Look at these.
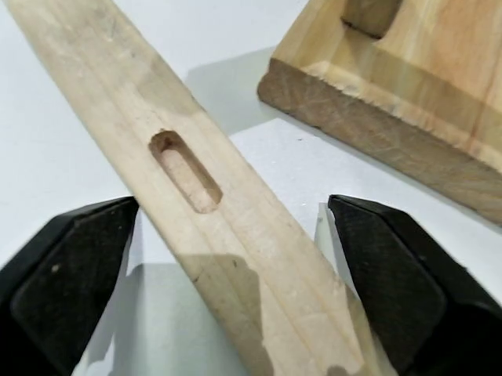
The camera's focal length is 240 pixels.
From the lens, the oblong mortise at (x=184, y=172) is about 92 mm away.
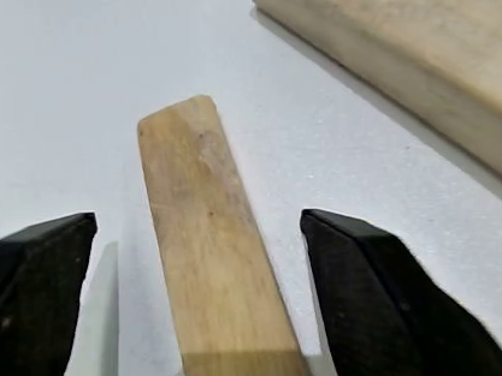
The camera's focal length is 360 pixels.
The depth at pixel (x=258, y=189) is 104 mm.
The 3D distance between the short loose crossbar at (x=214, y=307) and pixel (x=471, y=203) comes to 68 mm.
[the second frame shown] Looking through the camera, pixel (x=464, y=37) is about 95 mm away.
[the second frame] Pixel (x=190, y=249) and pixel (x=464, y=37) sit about 85 mm from each other.
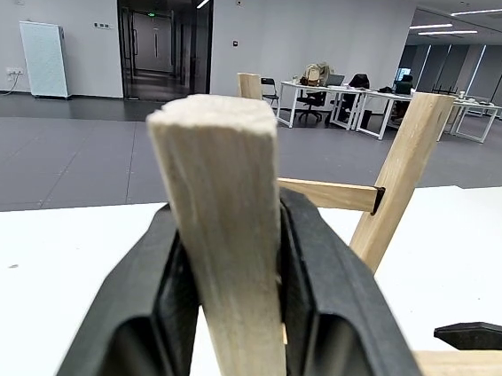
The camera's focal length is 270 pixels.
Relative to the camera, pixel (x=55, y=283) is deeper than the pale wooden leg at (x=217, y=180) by 237 mm.
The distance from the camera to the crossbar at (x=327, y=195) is 215 mm.
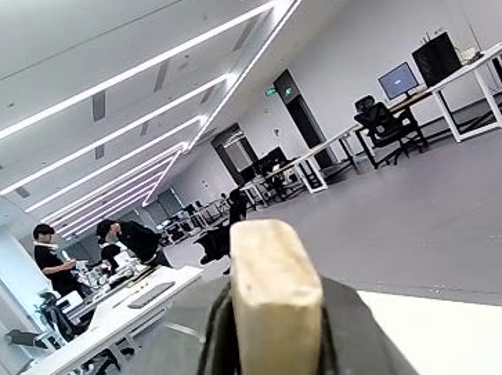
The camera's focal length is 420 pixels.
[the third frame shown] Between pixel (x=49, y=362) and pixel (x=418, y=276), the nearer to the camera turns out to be pixel (x=49, y=362).
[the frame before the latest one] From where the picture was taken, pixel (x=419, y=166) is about 178 mm away.
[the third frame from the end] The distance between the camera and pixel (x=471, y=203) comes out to 94 mm.
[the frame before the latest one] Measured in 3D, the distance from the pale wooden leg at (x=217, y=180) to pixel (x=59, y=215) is 447 mm.
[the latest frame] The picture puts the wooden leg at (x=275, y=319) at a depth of 66 mm.
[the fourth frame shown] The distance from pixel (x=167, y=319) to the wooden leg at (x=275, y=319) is 21 mm.
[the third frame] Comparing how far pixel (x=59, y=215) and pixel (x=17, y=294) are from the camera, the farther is pixel (x=59, y=215).
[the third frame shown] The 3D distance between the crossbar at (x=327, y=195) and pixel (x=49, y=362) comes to 267 mm.
